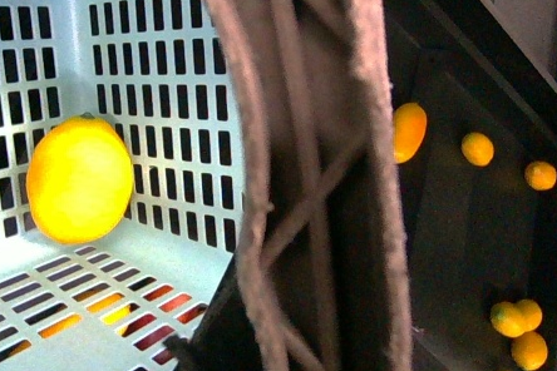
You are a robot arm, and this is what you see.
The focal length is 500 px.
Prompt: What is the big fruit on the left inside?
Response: Basket

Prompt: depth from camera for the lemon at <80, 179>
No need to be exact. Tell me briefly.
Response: Depth: 12 inches.

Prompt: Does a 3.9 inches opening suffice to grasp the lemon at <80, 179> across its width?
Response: Yes

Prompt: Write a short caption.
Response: A yellow fruit sits in a pale plastic basket, with small orange fruits on a dark surface nearby.

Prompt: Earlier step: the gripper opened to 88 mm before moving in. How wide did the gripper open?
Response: 88 mm

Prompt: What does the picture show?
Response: A brown gripper finger is in the middle, with a pale slotted basket holding a yellow fruit on the left and several orange fruits on a dark surface on the right.

